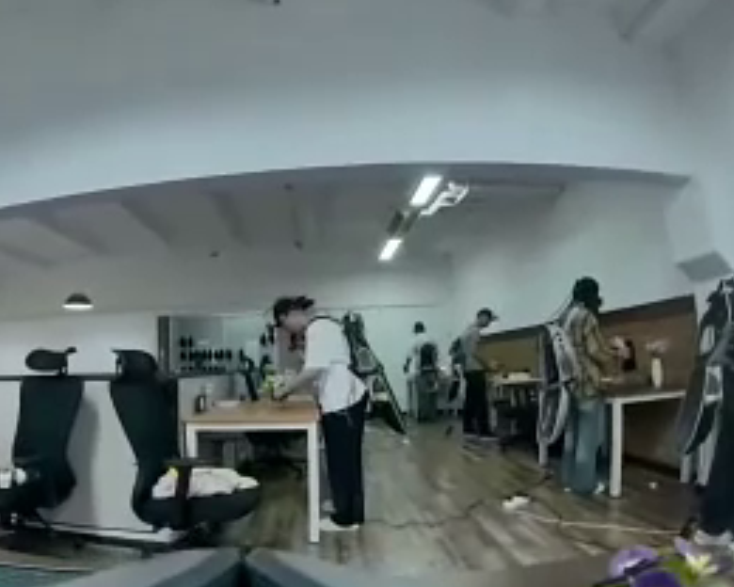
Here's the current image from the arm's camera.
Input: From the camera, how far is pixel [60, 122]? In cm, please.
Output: around 228 cm
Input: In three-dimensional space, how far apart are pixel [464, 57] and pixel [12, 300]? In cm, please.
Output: around 644 cm
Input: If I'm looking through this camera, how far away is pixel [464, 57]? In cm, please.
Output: around 267 cm
